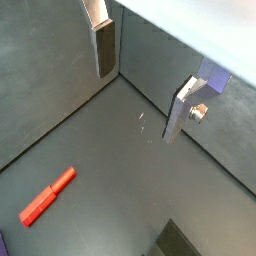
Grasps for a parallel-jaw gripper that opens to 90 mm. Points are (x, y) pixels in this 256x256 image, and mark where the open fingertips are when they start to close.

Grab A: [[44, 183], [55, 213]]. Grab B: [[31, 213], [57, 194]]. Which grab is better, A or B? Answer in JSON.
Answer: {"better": "A", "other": "too_narrow"}

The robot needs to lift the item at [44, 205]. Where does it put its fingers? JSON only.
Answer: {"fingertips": [[46, 185], [58, 206]]}

